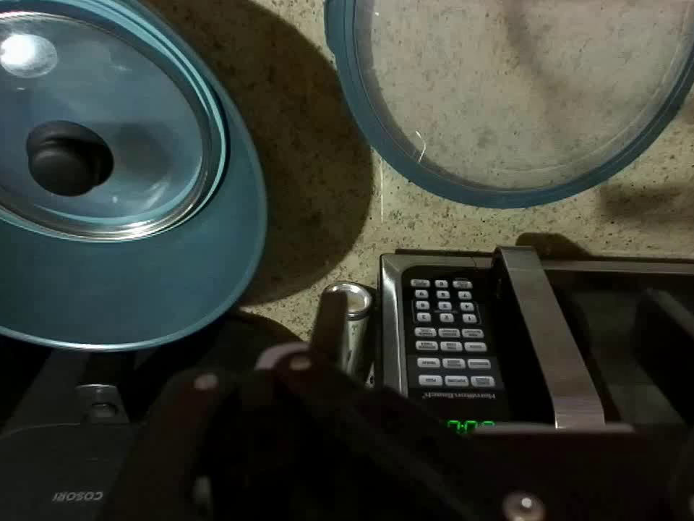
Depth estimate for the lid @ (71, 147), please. 39.3 centimeters
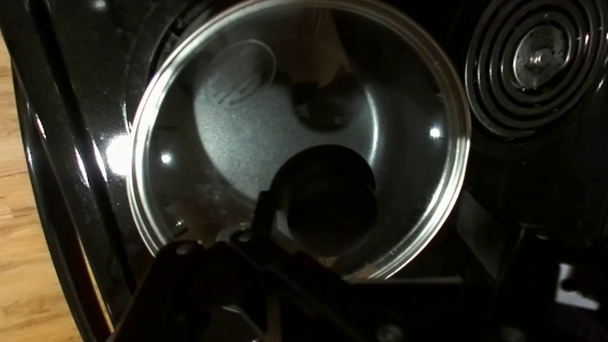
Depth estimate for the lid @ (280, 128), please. 28.2 centimeters
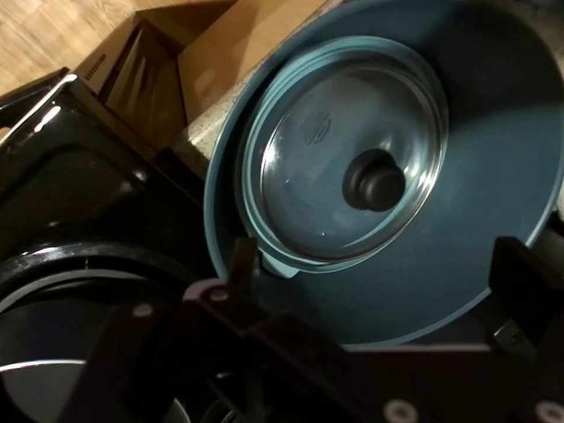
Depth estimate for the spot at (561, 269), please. 46.7 centimeters
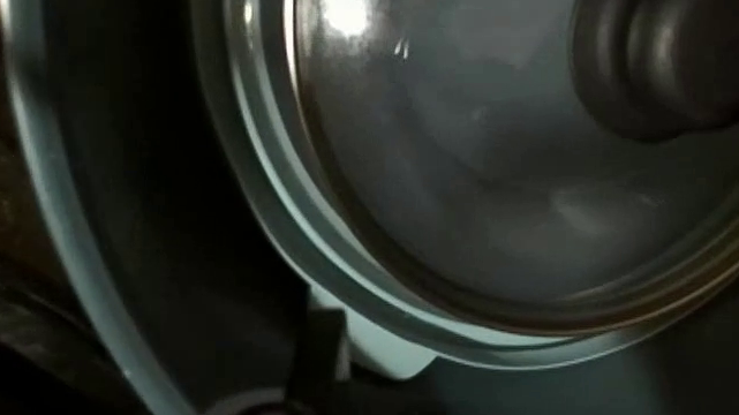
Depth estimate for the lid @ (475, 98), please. 23.1 centimeters
